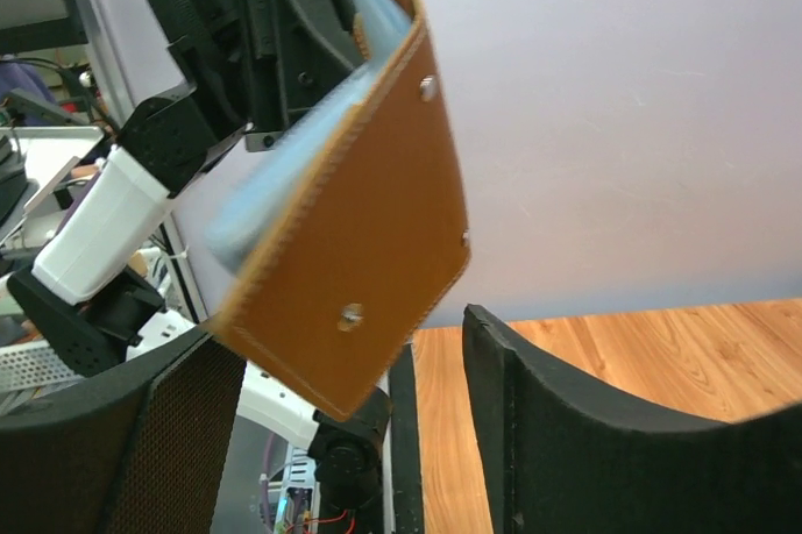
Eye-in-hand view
**Question:** Distance, please: fingertips to the brown cover located at x=361, y=254. Report lengths in metres. Leave out the unit.
**Answer:** 0.038

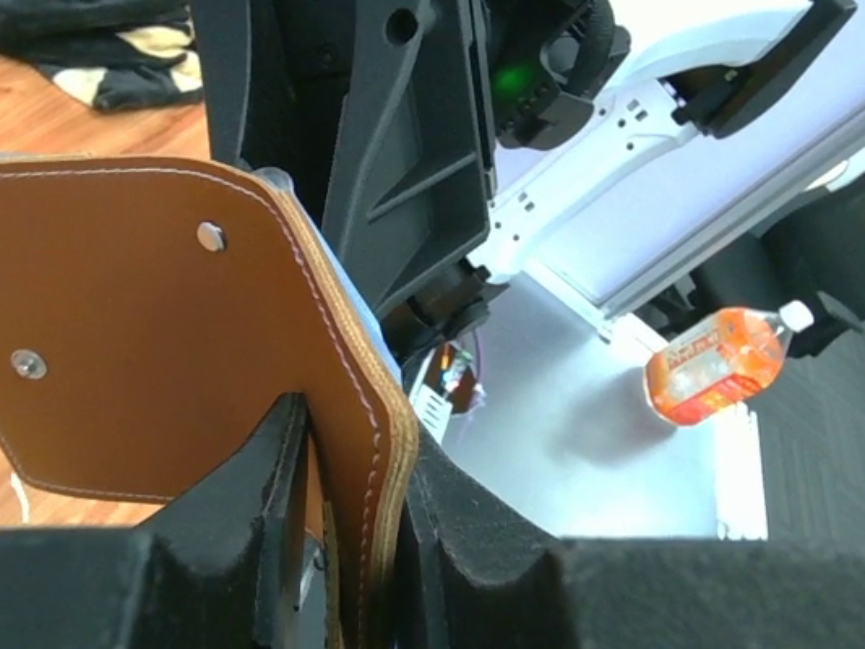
**Question:** Distance, please: fingertips to the brown cover located at x=43, y=252. Report lengths in metres. Leave out the unit.
**Answer:** 0.072

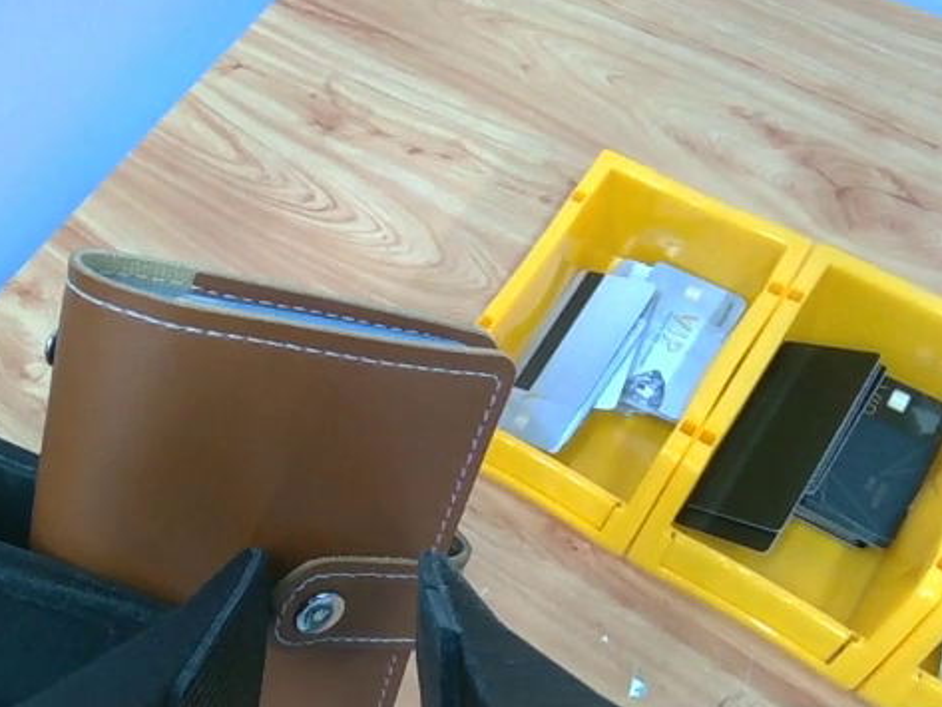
**Question:** Distance, please: fingertips to the black card located at x=817, y=383. Report lengths in metres. Leave out the unit.
**Answer:** 0.387

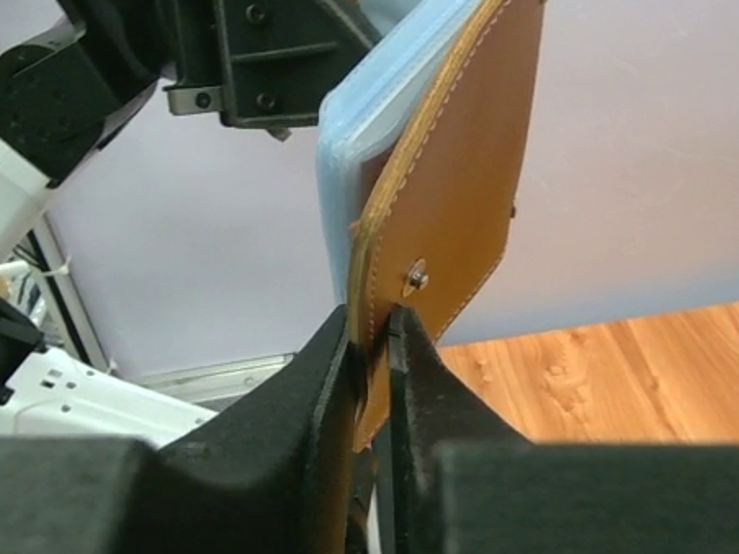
**Question:** Distance, please: fingertips to the brown cover located at x=437, y=216. Report lengths in metres. Leave out the unit.
**Answer:** 0.032

